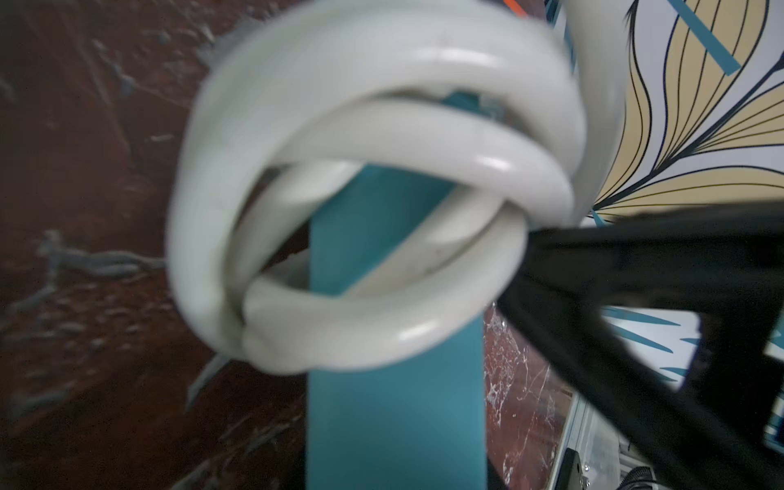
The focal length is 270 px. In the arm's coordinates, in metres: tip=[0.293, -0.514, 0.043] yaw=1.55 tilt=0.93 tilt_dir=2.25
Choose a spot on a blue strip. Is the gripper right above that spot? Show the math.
Blue strip: pixel (700, 33)
Where the gripper would land: (349, 379)
Offset right in the image ≈ 0.329 m
Offset up in the image ≈ 0.258 m
Image right, in the arm's axes = (cos(yaw), sin(yaw)) = (cos(1.55), sin(1.55)) = (0.021, 1.000)
Image up, in the arm's axes = (-sin(yaw), cos(yaw)) = (-1.000, 0.021)
Move = offset right · image right + offset up · image up = 0.329 · (0.021, 1.000) + 0.258 · (-1.000, 0.021) = (-0.251, 0.334) m
Goal = tip + move = (0.293, -0.514) + (-0.251, 0.334) = (0.042, -0.180) m
Length of the move = √((-0.251)² + 0.334²) = 0.418 m
Lined up (within 0.02 m)? 0.418 ≥ 0.02, so no
